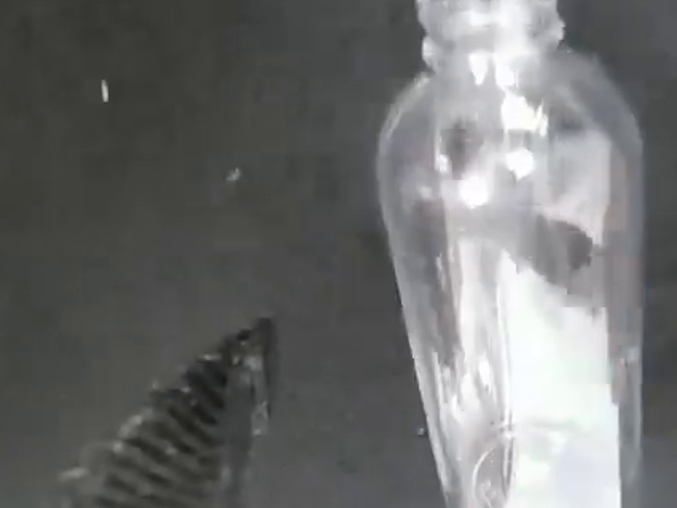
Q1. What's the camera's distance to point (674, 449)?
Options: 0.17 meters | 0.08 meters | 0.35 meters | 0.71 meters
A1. 0.17 meters

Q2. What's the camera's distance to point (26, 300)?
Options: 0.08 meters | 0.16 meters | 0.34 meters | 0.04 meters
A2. 0.16 meters

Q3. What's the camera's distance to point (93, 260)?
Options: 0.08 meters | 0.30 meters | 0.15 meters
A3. 0.15 meters

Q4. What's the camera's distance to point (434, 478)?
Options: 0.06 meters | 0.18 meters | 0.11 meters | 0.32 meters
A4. 0.18 meters

